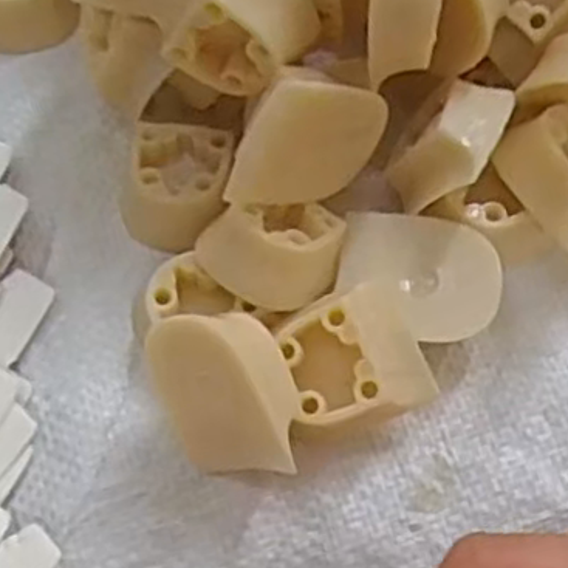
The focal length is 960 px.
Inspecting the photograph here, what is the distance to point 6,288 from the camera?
0.922ft

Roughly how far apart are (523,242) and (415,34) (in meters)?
0.070

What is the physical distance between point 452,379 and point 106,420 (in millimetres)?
101

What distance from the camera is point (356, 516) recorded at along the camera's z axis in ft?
0.860

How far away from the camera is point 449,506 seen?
26.4 centimetres

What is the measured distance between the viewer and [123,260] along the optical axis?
0.297m

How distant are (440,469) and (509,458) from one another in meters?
0.020

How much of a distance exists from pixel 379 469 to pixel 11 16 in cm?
19.2

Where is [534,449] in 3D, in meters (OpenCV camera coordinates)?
(0.072, 0.047, 0.272)

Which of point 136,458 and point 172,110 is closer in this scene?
point 136,458

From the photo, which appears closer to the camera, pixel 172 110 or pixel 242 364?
pixel 242 364

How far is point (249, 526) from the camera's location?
261mm

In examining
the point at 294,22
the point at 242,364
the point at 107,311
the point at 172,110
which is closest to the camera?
the point at 242,364

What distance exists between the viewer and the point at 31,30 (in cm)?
32.6

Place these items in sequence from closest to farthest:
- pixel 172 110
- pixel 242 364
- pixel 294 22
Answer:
pixel 242 364
pixel 294 22
pixel 172 110

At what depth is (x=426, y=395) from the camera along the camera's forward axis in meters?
0.258

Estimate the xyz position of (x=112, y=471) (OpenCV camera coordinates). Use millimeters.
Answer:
(-48, 52, 267)

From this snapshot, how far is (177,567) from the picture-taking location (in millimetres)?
257

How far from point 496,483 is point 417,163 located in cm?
9.5

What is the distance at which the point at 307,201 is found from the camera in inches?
11.23

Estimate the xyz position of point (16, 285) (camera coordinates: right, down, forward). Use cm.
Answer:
(-7.8, 0.1, 28.2)

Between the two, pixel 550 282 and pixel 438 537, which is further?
pixel 550 282

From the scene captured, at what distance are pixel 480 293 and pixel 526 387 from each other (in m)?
0.032
